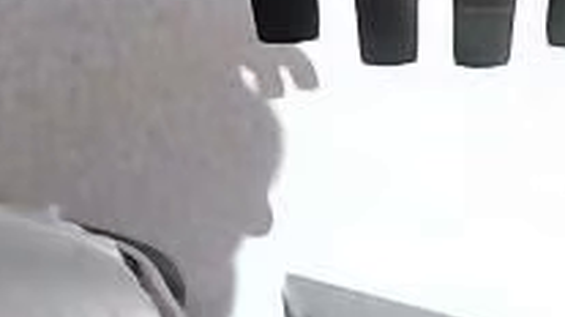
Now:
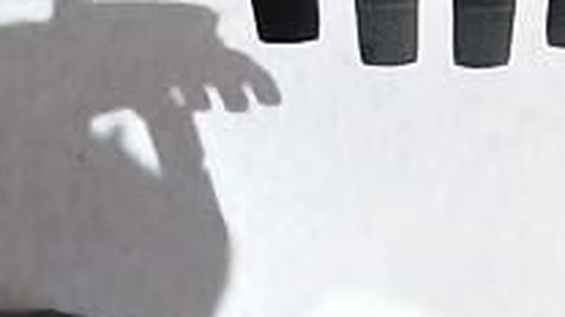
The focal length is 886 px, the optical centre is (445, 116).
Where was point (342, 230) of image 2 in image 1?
[353, 134]
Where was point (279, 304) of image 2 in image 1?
[291, 209]
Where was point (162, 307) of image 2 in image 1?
[169, 213]
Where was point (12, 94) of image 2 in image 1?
out of view
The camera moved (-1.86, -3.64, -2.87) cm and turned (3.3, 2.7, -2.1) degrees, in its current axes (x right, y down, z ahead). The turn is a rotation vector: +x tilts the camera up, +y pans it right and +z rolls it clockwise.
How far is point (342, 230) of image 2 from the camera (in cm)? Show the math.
Match in image 1: (353, 134)
Lens distortion: small
With the camera's turn undone = (353, 134) rotated by (-3.3, -2.7, 2.1) degrees = (309, 181)
Disparity in y = 181 - 230 = -49 px
Pixels from centre = 181 - 116 = 65 px
Depth = (focal length * move down - pixels from centre * move ahead) / disparity = (886 * (-3.64) - 65 * (-2.87)) / (-49) = (-3225.04 - (-186.55)) / (-49) = -3038.49 / (-49) = 62.0 cm
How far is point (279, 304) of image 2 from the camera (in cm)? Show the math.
Match in image 1: (291, 209)
Lens distortion: small
With the camera's turn undone = (291, 209) rotated by (-3.3, -2.7, 2.1) degrees = (242, 256)
Disparity in y = 256 - 304 = -48 px
Pixels from centre = 256 - 116 = 140 px
Depth = (focal length * move down - pixels from centre * move ahead) / disparity = (886 * (-3.64) - 140 * (-2.87)) / (-48) = (-3225.04 - (-401.8)) / (-48) = -2823.24 / (-48) = 58.8 cm
